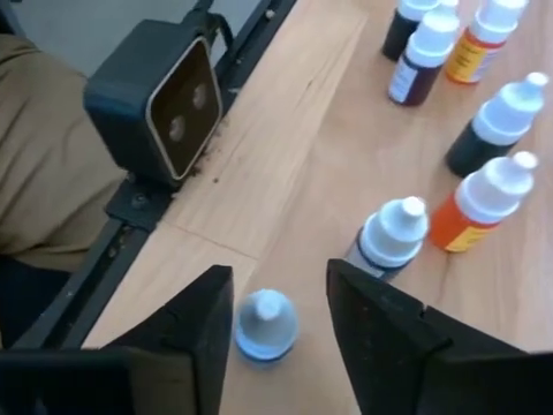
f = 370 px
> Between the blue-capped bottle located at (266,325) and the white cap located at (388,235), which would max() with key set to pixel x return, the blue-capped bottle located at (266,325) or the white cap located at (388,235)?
The white cap
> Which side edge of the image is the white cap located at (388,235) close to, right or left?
Right
